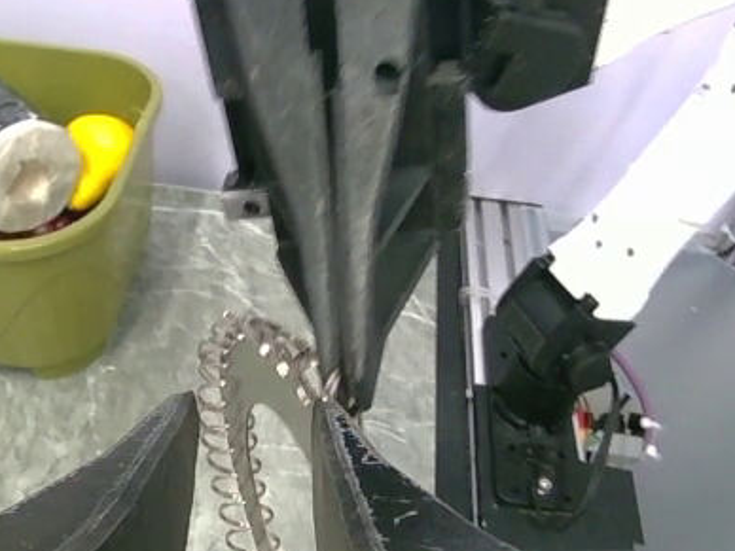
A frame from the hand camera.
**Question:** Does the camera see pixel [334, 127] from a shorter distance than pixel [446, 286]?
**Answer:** yep

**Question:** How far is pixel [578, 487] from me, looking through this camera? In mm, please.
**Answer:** around 587 mm

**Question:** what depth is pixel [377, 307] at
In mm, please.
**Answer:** around 190 mm

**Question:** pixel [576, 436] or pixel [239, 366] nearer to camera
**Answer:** pixel [239, 366]

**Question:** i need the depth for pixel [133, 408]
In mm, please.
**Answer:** around 586 mm

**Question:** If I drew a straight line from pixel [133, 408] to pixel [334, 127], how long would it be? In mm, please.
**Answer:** around 462 mm

